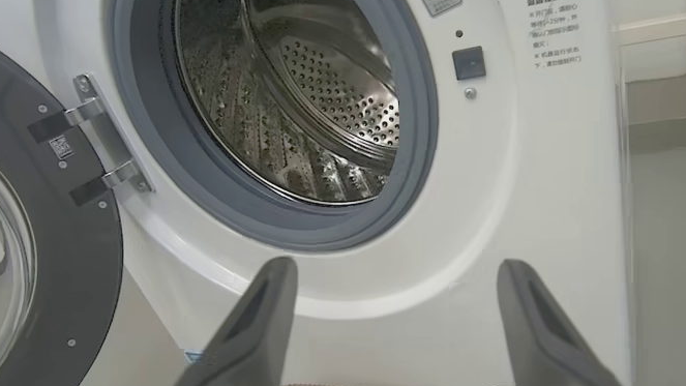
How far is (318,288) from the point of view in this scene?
1.816ft

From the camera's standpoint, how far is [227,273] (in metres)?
0.589

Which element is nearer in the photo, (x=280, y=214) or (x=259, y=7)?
(x=280, y=214)

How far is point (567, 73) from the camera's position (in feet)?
1.031

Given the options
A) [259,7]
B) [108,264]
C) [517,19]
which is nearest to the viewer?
[517,19]

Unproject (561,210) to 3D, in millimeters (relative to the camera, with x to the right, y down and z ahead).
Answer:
(161, 14, 366)

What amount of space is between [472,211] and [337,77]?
1.319 feet

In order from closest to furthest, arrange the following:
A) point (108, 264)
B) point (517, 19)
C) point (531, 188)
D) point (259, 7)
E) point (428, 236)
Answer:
point (517, 19) < point (531, 188) < point (428, 236) < point (108, 264) < point (259, 7)

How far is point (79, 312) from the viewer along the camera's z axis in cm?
52.8

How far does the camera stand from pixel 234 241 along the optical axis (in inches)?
22.39

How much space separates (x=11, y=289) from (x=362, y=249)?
1.074ft

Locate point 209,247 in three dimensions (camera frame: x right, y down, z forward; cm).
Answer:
(-15.1, 6.3, 58.6)

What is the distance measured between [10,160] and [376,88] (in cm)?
45.6

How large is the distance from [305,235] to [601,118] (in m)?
0.306

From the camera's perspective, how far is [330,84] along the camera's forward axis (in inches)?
29.98

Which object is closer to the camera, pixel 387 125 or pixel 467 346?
pixel 467 346

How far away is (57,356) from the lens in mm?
519

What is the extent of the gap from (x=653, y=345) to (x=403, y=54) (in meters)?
0.518

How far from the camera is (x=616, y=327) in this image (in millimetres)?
397

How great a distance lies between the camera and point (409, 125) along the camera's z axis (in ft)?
1.301

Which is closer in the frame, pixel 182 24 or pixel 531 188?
pixel 531 188

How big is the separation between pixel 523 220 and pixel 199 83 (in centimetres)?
40.4

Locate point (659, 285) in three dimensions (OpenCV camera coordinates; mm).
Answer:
(456, 134, 699)
